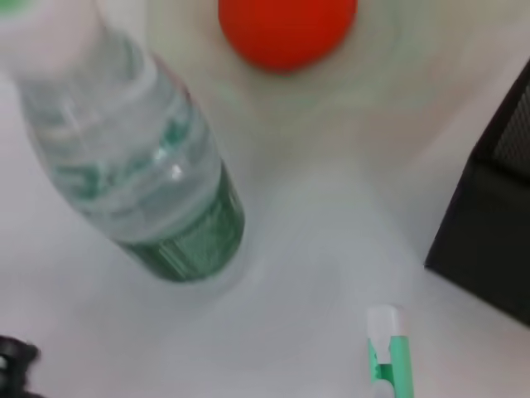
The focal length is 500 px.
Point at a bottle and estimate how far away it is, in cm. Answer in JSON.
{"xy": [157, 174], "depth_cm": 17.4}
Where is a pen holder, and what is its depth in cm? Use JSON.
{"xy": [497, 241], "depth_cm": 19.4}
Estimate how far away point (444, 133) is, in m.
0.29
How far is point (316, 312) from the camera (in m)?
0.26
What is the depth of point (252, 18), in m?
0.29
